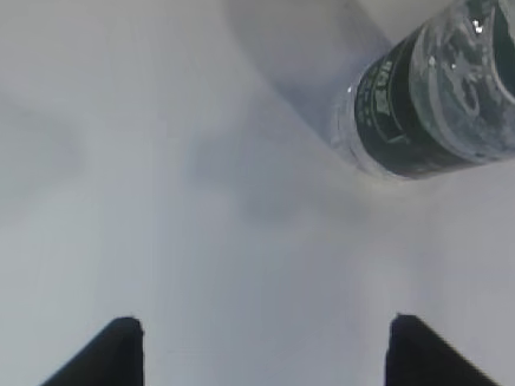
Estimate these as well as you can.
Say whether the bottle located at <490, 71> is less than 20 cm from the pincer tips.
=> Yes.
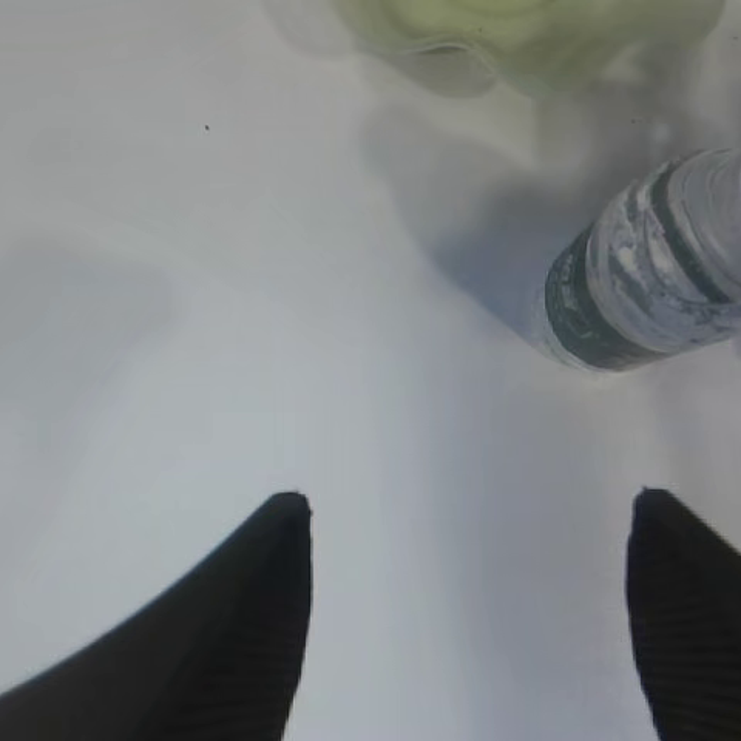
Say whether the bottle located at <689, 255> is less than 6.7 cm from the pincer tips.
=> No.
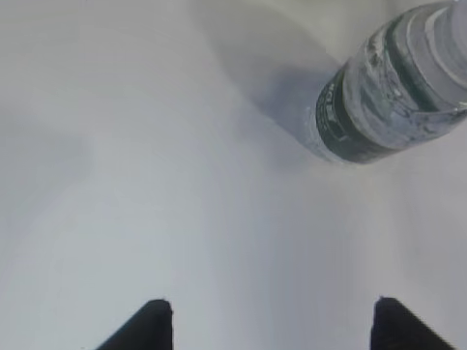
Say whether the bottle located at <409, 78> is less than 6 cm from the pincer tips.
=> No.
